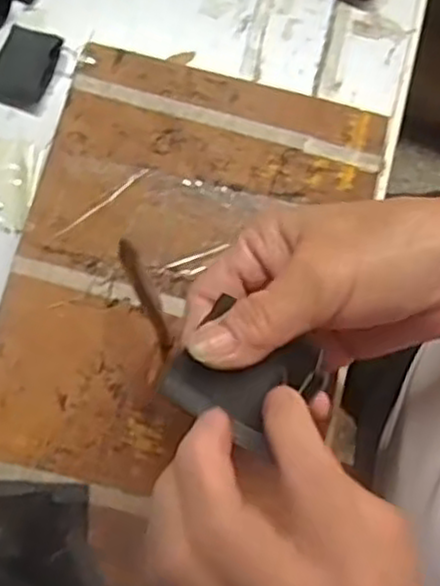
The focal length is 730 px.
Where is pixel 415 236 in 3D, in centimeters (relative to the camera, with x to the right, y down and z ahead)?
(6.9, -2.1, 26.3)

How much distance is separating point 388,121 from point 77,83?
177mm

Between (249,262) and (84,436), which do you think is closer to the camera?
(249,262)

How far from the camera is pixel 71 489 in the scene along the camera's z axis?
35.9 centimetres

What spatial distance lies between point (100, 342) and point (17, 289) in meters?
0.05

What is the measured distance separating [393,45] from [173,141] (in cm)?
14.7

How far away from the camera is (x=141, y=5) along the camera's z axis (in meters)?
0.42

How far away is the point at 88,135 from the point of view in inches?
15.48

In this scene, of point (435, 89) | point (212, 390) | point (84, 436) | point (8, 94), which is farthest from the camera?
point (435, 89)

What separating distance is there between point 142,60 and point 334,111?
113 mm

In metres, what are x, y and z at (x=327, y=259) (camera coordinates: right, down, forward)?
(0.038, -0.013, 0.265)

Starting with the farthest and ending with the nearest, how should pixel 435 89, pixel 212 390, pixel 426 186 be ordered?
pixel 426 186
pixel 435 89
pixel 212 390

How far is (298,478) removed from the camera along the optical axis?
232 mm

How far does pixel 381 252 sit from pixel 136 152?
0.18 m

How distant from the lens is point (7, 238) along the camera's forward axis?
392 mm

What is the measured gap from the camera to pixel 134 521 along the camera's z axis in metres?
0.36

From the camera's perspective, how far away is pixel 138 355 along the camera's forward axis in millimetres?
376

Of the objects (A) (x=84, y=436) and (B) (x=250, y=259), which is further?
(A) (x=84, y=436)

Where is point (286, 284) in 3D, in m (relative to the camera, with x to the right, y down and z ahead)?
(0.024, -0.004, 0.266)

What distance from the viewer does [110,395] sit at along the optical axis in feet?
1.22

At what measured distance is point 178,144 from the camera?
15.57 inches

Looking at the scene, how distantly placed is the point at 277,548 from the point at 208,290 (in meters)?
0.10

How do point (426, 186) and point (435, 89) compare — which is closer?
point (435, 89)
